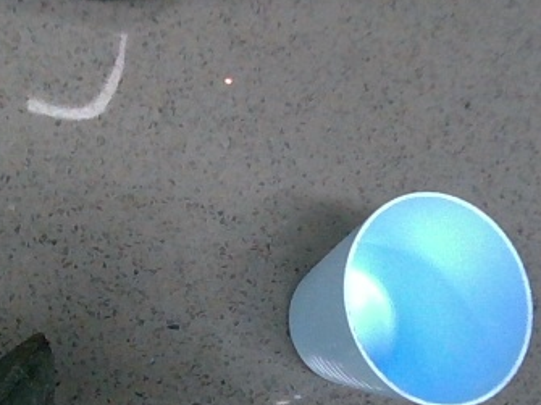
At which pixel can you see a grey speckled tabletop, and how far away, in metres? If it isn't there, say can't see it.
(420, 42), 0.367 m
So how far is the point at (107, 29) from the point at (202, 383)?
About 0.168 m.
